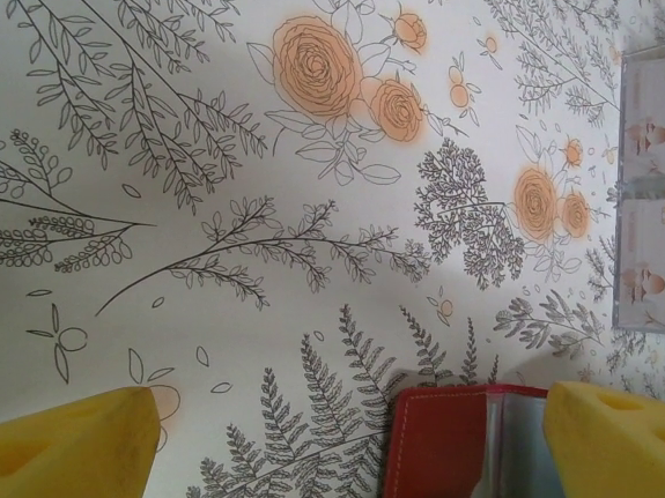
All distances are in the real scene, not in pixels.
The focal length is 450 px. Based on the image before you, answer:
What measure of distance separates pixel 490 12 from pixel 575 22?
0.090 metres

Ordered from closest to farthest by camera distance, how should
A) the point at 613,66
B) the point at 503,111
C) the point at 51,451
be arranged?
1. the point at 51,451
2. the point at 503,111
3. the point at 613,66

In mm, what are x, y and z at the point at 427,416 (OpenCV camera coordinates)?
(39, 69, 184)

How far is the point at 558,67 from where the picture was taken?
26.6cm

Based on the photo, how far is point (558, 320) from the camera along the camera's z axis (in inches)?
9.97

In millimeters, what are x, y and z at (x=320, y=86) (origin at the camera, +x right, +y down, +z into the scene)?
(-4, -63, 172)

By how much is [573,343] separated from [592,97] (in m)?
0.161

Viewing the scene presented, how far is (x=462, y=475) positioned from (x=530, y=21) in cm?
24.5

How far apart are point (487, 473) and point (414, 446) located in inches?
1.99

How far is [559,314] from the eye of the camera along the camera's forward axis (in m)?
0.254

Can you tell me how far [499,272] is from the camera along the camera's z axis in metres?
0.226

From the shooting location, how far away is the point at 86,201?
0.418 ft

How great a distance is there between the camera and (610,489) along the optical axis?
6.9 cm

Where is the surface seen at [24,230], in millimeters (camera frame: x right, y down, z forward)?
(-81, -5, 119)

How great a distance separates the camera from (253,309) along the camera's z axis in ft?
0.503

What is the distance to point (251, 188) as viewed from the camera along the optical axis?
6.09 inches

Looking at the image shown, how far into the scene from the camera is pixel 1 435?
69 millimetres

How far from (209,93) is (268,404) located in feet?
0.350

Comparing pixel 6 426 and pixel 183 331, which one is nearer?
pixel 6 426

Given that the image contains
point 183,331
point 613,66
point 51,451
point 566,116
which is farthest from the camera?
point 613,66

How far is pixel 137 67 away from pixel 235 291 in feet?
0.248

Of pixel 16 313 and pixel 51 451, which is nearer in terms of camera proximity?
pixel 51 451
